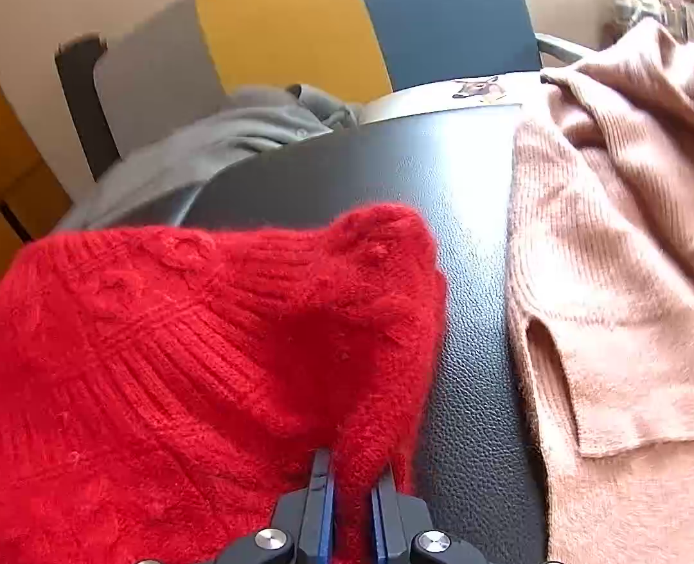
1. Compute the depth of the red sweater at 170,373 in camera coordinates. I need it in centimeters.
13.0 centimeters
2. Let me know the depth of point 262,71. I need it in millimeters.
846 millimeters
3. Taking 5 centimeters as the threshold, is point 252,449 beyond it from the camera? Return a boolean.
true
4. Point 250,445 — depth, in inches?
4.7 inches
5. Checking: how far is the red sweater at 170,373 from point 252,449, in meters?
0.041 meters
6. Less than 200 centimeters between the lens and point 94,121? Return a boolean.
true
